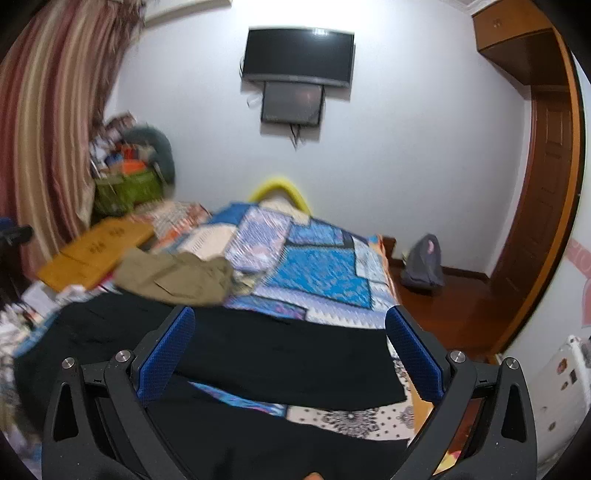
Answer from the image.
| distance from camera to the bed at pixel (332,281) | 21.6in |
